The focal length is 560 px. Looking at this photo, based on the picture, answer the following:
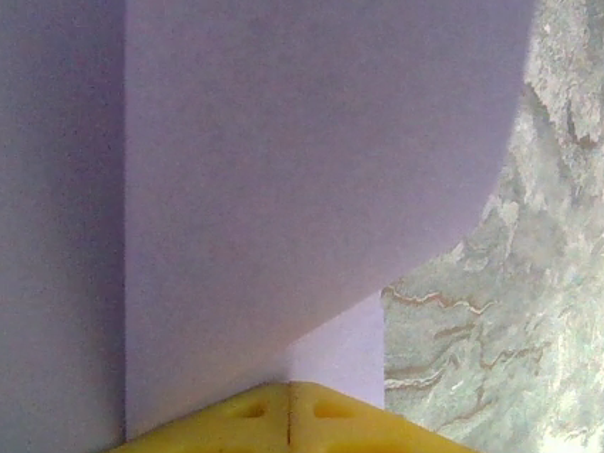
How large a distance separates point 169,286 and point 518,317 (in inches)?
5.64

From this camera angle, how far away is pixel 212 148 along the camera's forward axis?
0.06 m

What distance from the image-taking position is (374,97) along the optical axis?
0.07 metres

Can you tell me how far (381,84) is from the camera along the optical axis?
0.211ft

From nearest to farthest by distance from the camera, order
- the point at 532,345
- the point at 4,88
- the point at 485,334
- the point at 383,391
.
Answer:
the point at 4,88 < the point at 383,391 < the point at 485,334 < the point at 532,345

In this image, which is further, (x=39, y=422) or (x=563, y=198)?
(x=563, y=198)

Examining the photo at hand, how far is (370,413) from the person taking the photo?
3.12 inches

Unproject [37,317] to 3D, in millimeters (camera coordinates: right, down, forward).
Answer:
(-28, 10, 58)

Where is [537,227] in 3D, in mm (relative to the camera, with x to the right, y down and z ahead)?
(71, 0, 170)

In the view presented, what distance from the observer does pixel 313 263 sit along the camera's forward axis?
72mm

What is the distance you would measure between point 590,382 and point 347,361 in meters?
0.25

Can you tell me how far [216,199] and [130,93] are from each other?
1.5 cm

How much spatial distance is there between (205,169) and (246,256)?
0.49 inches

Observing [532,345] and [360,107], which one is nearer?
[360,107]

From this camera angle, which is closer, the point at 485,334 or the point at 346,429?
the point at 346,429

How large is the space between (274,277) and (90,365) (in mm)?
24

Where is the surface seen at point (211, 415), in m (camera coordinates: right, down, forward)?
(-0.013, 0.026, 0.078)

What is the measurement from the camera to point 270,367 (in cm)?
8.5

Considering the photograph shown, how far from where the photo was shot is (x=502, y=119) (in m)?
0.07

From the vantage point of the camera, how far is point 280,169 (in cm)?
6.4

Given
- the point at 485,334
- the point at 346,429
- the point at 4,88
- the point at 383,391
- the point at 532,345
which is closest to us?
the point at 4,88

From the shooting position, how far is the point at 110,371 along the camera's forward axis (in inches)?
2.64

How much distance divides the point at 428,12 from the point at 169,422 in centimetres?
6.2
